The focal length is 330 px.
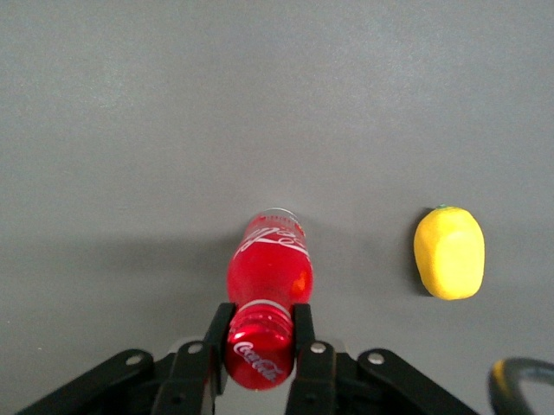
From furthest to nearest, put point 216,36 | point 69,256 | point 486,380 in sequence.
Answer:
point 486,380, point 69,256, point 216,36

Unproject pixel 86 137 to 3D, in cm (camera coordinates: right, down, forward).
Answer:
(-17.0, -6.2, 29.0)

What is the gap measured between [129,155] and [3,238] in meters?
0.14

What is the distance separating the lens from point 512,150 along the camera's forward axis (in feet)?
0.97

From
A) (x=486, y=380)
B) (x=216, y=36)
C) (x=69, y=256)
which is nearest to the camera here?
(x=216, y=36)

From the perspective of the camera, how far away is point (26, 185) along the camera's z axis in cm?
29.6

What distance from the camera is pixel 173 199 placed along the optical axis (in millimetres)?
299

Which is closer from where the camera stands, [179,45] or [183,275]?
[179,45]

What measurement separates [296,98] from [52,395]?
0.845ft

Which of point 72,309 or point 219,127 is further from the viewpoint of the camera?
point 72,309

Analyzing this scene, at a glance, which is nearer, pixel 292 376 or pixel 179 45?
pixel 179 45

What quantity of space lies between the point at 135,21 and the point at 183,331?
0.28m

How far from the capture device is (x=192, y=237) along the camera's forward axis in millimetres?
305

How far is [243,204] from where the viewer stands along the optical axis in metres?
0.30

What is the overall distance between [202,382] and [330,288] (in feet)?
0.76

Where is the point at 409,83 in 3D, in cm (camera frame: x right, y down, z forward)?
(11.1, -10.8, 28.6)

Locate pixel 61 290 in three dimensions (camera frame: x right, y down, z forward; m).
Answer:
(-0.206, 0.077, 0.311)

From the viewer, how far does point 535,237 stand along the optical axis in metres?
0.31

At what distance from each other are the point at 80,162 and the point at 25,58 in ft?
0.31

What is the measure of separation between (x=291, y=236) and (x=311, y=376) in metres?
0.10

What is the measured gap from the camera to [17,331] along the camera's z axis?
0.32 metres

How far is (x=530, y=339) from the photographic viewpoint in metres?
0.33

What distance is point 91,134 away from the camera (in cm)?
29.0
